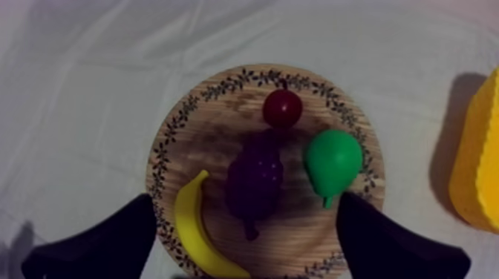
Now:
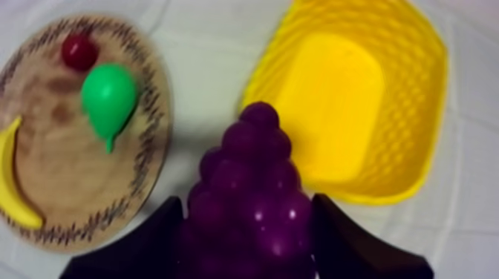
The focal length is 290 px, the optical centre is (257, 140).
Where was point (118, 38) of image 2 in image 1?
[320, 98]
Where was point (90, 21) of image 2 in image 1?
[281, 76]
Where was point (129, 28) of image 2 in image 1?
[330, 89]
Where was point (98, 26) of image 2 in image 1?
[292, 82]
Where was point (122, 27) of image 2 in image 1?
[322, 87]
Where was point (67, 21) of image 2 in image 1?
[251, 72]
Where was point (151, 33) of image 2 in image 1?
[349, 93]
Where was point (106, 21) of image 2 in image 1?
[301, 78]
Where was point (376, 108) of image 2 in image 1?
out of view
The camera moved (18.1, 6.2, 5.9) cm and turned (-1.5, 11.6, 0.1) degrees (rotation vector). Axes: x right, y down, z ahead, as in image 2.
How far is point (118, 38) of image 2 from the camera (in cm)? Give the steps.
Same point in image 1: (320, 98)
Lens distortion: too large to triangulate
Estimated depth ≈ 31.6 cm
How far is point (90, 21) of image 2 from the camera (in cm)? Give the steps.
Same point in image 1: (281, 76)
Lens distortion: too large to triangulate
Estimated depth ≈ 31.6 cm
